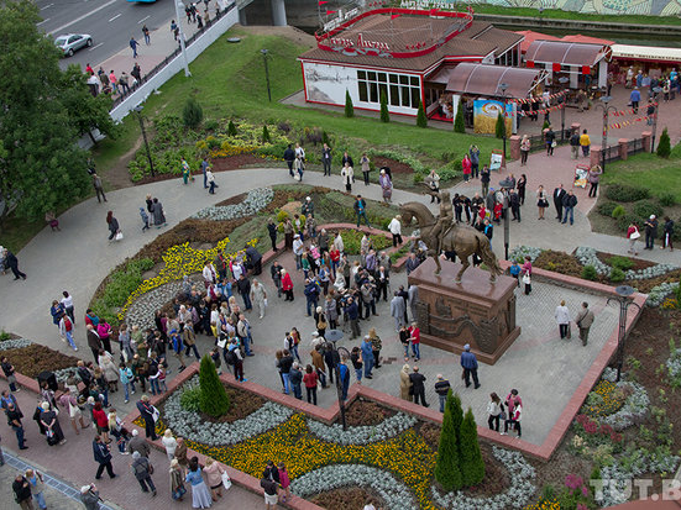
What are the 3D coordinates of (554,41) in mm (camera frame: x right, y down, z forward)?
(11686, -11689, 43920)

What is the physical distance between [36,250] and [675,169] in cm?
2623

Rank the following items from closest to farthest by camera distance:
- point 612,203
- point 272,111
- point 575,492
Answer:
point 575,492 → point 612,203 → point 272,111

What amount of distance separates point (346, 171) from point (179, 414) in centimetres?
1455

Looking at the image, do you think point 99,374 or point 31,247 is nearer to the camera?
point 99,374

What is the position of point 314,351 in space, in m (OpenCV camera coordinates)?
(-0.71, 2.64, 21.90)

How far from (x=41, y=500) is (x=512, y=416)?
11.4m

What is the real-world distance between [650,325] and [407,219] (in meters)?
7.78

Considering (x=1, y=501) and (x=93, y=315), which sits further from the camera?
(x=93, y=315)

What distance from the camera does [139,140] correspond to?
134 feet

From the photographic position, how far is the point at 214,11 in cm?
5618

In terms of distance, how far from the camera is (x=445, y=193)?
71.2 feet

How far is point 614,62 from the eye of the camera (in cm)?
4402

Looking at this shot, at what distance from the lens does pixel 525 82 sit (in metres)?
38.8

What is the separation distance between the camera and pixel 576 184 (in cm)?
3214

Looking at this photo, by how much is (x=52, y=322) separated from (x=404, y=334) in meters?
12.5

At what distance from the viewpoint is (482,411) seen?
20.8 meters

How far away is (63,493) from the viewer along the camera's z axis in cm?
1956

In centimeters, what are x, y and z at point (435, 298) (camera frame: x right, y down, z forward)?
(273, 124, 2303)

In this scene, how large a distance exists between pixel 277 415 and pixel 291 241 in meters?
9.37

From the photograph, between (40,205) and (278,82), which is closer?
(40,205)

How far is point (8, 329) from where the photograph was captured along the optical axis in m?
27.3

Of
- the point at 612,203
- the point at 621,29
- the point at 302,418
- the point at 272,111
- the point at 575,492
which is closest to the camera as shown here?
the point at 575,492
